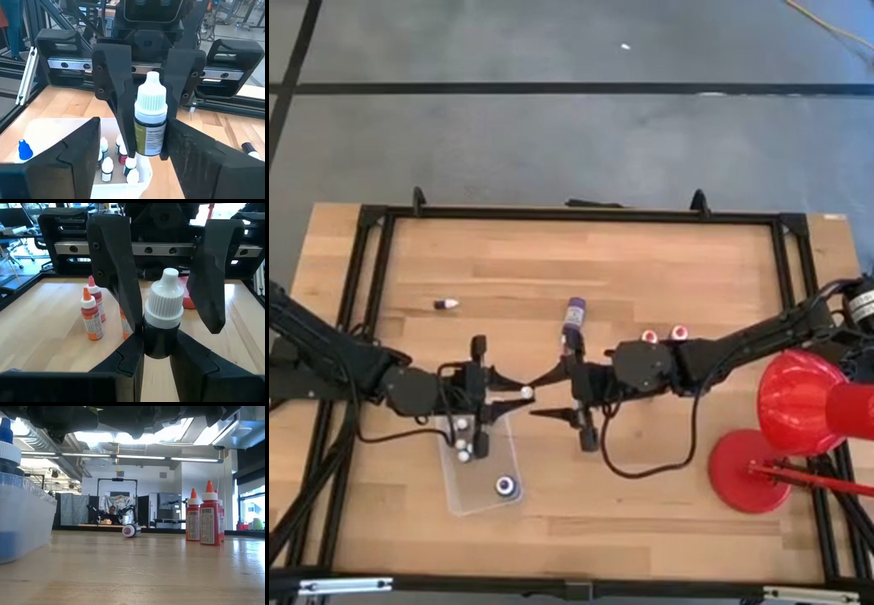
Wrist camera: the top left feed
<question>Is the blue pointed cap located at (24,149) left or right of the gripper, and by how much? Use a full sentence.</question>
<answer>The lateral offset of the blue pointed cap located at (24,149) from the gripper fingertips is 11.7 centimeters to the left.</answer>
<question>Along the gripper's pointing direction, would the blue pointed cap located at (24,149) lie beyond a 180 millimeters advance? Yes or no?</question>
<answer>No.</answer>
